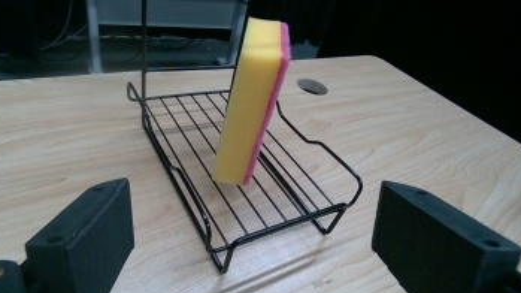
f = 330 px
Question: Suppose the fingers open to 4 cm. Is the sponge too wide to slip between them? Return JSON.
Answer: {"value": false}

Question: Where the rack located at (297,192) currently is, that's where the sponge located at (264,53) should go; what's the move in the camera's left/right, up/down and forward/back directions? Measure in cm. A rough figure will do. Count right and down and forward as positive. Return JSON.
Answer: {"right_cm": 5, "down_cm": 9, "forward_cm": 13}

